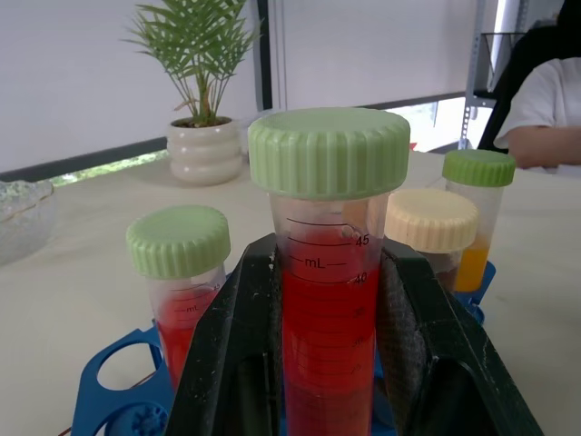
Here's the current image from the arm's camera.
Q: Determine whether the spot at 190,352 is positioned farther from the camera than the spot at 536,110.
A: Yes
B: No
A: B
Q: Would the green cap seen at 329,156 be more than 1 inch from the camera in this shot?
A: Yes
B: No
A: A
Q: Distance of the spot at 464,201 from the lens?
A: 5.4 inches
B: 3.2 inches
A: A
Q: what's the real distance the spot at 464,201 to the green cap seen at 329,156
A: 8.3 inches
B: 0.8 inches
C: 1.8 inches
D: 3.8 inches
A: D
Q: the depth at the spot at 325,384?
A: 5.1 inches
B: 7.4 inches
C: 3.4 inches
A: C
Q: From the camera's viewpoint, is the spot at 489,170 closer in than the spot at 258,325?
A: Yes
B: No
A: B
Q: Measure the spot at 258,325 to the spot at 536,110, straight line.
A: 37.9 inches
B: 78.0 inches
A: A
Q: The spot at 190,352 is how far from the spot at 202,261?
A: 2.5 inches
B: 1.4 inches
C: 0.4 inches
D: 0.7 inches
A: A
